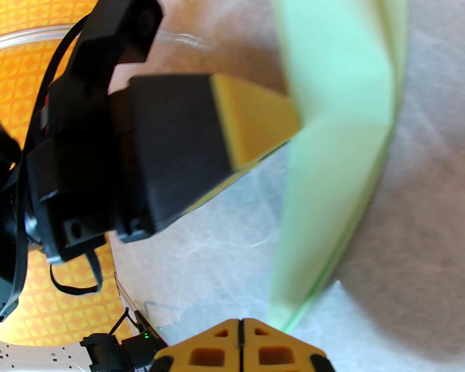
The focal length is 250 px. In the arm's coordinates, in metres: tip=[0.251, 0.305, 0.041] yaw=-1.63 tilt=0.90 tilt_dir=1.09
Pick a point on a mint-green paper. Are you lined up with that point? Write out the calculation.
Mint-green paper: pixel (343, 49)
Where the gripper would land if lowered straight down: (297, 289)
Offset right in the picture ~ 0.025 m
Offset up in the picture ~ 0.110 m
Picture right, in the arm's axes = (cos(yaw), sin(yaw)) = (cos(-1.63), sin(-1.63)) = (-0.059, -0.998)
Picture up, in the arm's axes = (-sin(yaw), cos(yaw)) = (0.998, -0.059)
Move = offset right * picture right + offset up * picture up = 0.025 * (-0.059, -0.998) + 0.110 * (0.998, -0.059) = (0.108, -0.031) m
New position = tip + move = (0.251, 0.305) + (0.108, -0.031) = (0.359, 0.274) m
Distance to move = sqrt(0.108**2 + (-0.031)**2) = 0.112 m
Lined up (within 0.02 m)? 0.112 >= 0.02, so no
